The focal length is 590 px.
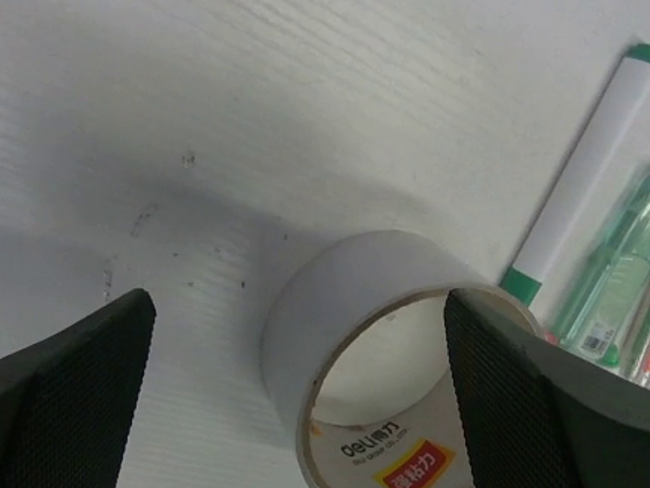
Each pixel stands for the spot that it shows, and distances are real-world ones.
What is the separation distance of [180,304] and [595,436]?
14.4 centimetres

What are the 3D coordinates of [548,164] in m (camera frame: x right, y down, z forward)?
(0.082, -0.029, 0.213)

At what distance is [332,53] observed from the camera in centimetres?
17.5

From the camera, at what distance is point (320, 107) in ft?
0.588

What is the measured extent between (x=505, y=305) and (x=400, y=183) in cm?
5.4

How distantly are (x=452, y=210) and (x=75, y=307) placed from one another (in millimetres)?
128

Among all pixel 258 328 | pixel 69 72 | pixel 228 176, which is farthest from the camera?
pixel 258 328

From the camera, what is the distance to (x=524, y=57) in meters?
0.195

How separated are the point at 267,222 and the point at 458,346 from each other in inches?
3.16

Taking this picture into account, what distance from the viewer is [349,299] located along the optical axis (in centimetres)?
16.6

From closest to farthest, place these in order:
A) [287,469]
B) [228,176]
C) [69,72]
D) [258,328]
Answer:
[69,72] → [228,176] → [258,328] → [287,469]

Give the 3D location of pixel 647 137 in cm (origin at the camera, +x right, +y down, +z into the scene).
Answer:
(12.4, -4.1, 22.4)

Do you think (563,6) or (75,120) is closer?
(75,120)

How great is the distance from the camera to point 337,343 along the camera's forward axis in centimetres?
15.5

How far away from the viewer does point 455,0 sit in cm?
18.1

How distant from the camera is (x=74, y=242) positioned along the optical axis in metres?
0.170

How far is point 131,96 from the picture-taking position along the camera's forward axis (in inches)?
6.34

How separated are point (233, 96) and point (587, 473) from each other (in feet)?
0.451

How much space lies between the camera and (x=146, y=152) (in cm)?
16.7

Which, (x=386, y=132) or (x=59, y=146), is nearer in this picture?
(x=59, y=146)

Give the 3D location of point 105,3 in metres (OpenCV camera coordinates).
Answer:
(-0.058, -0.063, 0.151)

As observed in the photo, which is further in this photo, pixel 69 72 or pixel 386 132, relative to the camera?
pixel 386 132
